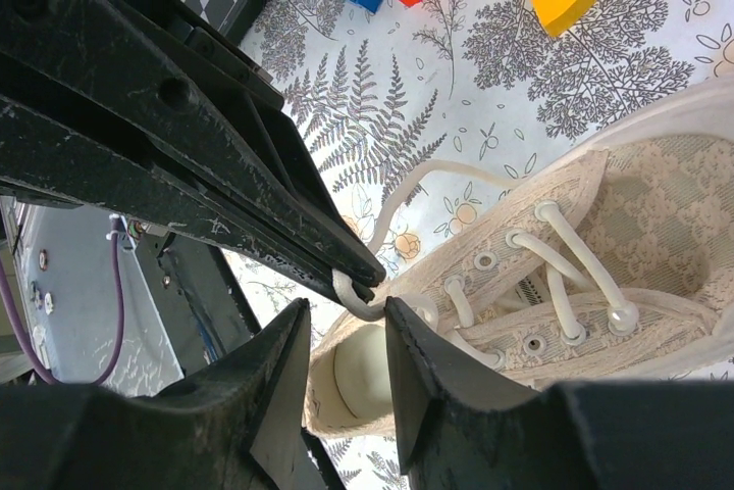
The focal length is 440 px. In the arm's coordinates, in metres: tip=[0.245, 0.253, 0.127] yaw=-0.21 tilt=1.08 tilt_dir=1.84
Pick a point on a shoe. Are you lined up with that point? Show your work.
Shoe: pixel (605, 280)
Spot straight below the gripper: (424, 295)
Error right in the image ≈ 0.066 m
Error up in the image ≈ 0.008 m
Image right, in the arm's axes = (cos(yaw), sin(yaw)) = (cos(-0.21), sin(-0.21)) = (0.978, -0.208)
Image up, in the arm's axes = (-sin(yaw), cos(yaw)) = (0.208, 0.978)
Move = error right × image right + error up × image up = 0.066 × (0.978, -0.208) + 0.008 × (0.208, 0.978) = (0.066, -0.006) m
Target = tip + move = (0.245, 0.253) + (0.066, -0.006) = (0.311, 0.247) m
Distance to move = √(0.066² + (-0.006)²) = 0.066 m
Lined up (within 0.02 m)? 0.066 ≥ 0.02, so no
